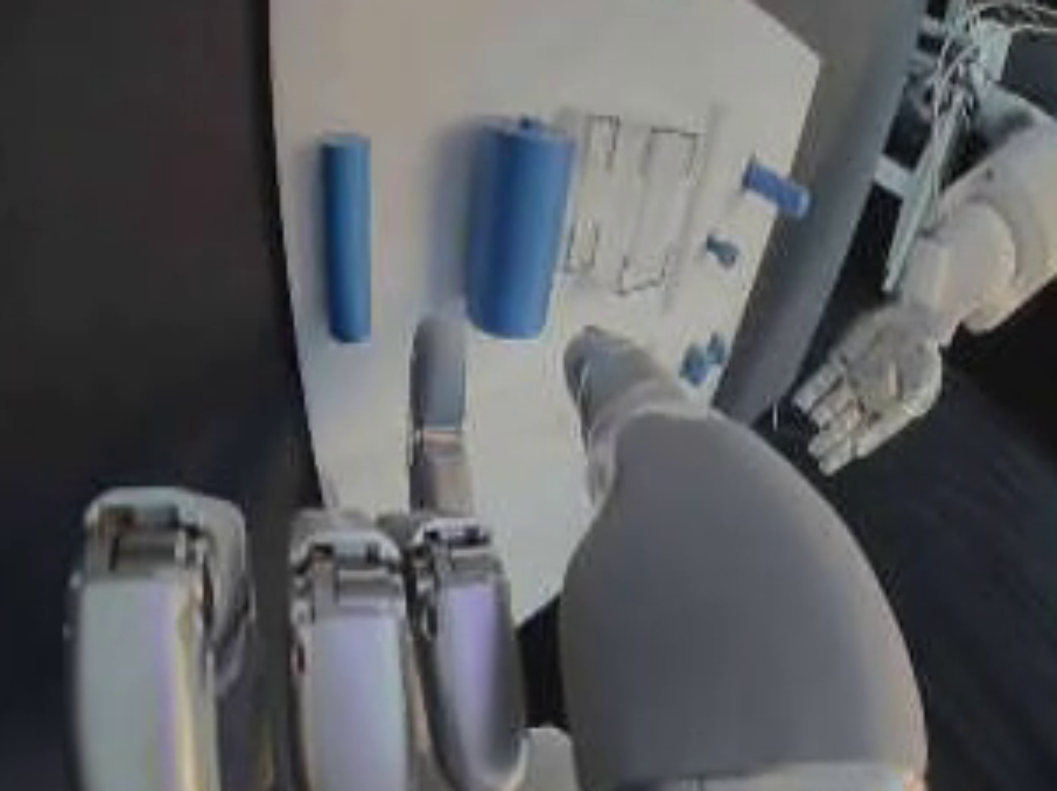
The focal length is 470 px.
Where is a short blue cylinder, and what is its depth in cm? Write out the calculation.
Location: (519, 218)
Edge pixels: (474, 224), (561, 234)
Apparent size = √((561 − 474)² + (234 − 224)²) = 88 px
Physical size ≈ 3.0 cm
Depth = focal length × physical size ÷ apparent size = 470 × 3.0 ÷ 88 = 16.0 cm
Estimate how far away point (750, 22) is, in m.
0.21
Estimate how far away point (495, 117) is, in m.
0.15
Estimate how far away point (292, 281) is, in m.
0.13
